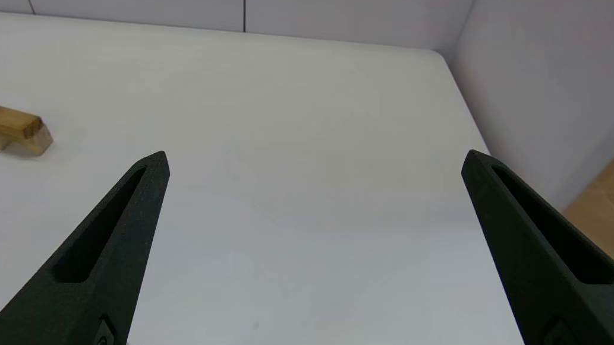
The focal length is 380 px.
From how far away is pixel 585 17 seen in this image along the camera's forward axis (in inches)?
16.78

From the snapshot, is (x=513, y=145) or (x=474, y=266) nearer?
(x=474, y=266)

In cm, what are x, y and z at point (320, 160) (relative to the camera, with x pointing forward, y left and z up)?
(48.9, -1.6, 1.5)

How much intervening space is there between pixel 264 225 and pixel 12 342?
0.345 metres

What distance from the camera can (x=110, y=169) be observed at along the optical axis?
1.423 feet

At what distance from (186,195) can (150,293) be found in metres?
0.121

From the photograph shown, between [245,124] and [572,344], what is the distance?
0.479 meters

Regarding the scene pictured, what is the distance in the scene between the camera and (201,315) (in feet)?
1.063

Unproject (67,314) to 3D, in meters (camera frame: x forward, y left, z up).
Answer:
(0.066, 0.044, -0.026)

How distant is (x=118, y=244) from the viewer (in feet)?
0.272

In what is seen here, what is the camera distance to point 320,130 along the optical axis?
1.752 ft

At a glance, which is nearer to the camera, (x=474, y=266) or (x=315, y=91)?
(x=474, y=266)

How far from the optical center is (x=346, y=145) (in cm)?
51.7

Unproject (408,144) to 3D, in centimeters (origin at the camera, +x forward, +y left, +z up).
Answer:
(53.5, -13.6, 3.8)

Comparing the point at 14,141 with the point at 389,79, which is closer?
the point at 14,141

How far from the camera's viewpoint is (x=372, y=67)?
0.684 meters

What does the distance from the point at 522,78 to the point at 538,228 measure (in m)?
0.499

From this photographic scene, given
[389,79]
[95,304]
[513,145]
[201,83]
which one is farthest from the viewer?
[389,79]

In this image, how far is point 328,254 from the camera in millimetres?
387

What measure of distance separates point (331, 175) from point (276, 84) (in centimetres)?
21.2

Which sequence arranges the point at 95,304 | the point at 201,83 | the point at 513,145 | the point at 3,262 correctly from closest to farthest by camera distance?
the point at 95,304 → the point at 3,262 → the point at 513,145 → the point at 201,83

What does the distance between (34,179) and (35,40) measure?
1.171ft

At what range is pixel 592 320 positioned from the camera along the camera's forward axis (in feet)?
0.239
